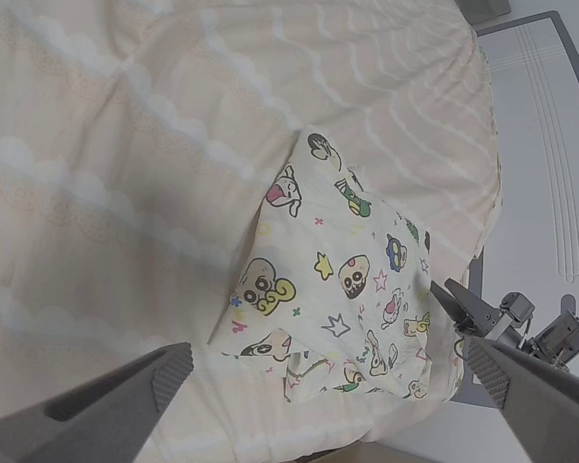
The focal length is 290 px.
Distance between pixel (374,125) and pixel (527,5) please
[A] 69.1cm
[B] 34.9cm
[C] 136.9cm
C
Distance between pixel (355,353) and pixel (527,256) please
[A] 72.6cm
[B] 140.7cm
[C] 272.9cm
A
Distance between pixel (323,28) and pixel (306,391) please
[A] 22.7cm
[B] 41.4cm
B
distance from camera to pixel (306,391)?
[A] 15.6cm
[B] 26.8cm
B
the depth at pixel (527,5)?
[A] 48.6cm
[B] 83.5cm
B
